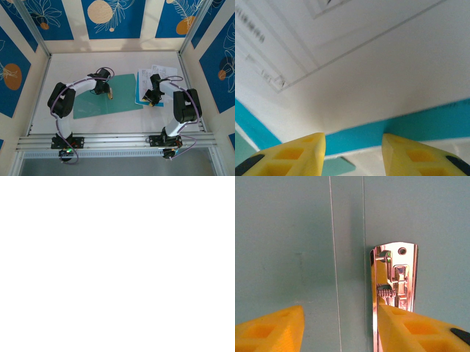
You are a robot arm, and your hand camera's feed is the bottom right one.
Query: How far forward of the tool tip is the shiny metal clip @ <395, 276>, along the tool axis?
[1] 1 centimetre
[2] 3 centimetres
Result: [2]
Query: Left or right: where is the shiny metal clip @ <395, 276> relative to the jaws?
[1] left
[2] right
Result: [2]
